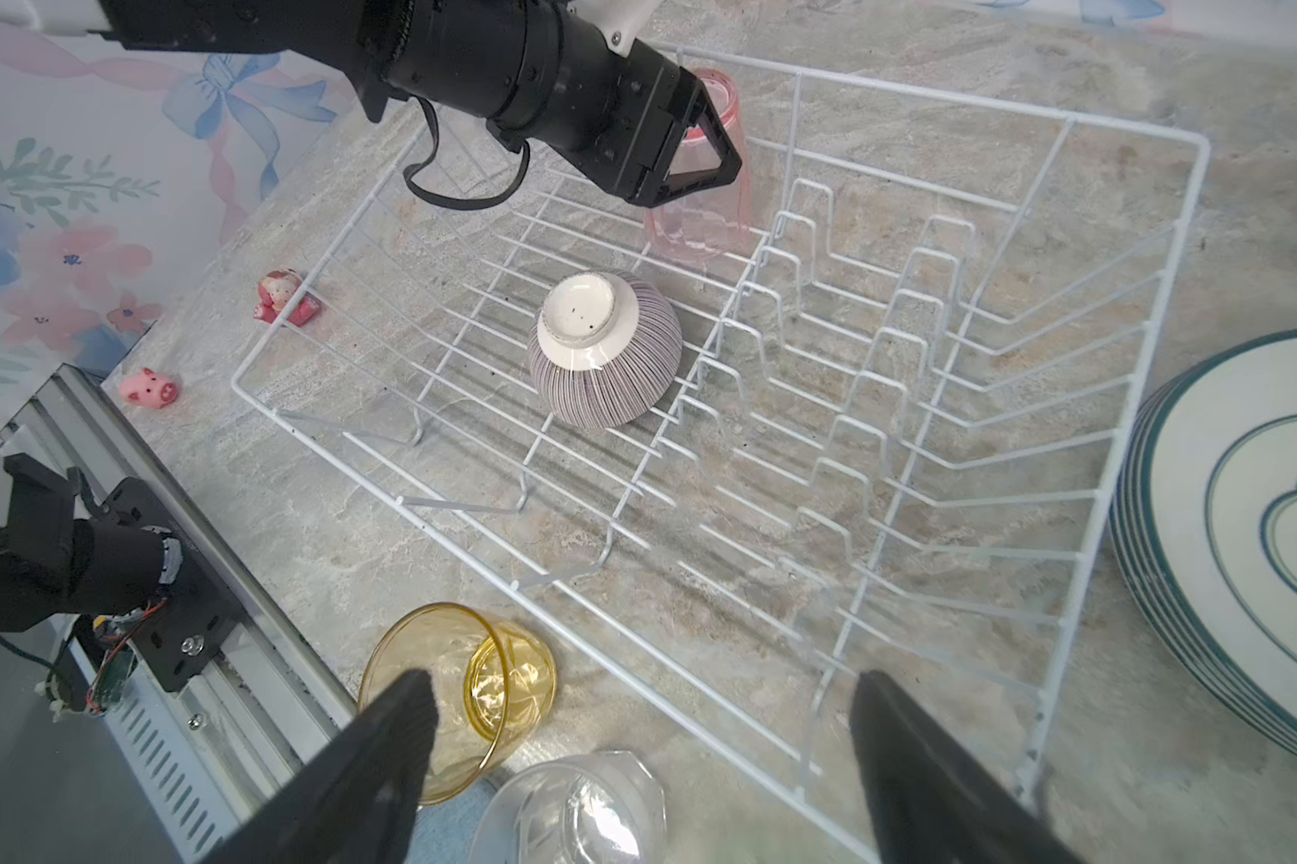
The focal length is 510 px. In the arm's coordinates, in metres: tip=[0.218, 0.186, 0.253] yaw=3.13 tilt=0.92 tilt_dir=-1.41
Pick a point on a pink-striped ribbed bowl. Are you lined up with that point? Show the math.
Pink-striped ribbed bowl: pixel (607, 360)
Going straight down, the gripper lands at: (726, 669)
Gap right in the picture ~ -0.057 m
Gap up in the picture ~ 0.165 m
Picture right, in the arm's axes = (cos(yaw), sin(yaw)) = (cos(3.13), sin(3.13)) = (-1.000, 0.012)
Picture up, in the arm's axes = (-sin(yaw), cos(yaw)) = (-0.012, -1.000)
Move = gap right * picture right + gap up * picture up = -0.057 * (-1.000, 0.012) + 0.165 * (-0.012, -1.000) = (0.055, -0.166) m
New position = tip + move = (0.218, 0.186) + (0.055, -0.166) = (0.273, 0.020) m
Distance to move = sqrt(0.055**2 + (-0.166)**2) = 0.175 m
Lined up (within 0.02 m)? 0.175 >= 0.02, so no
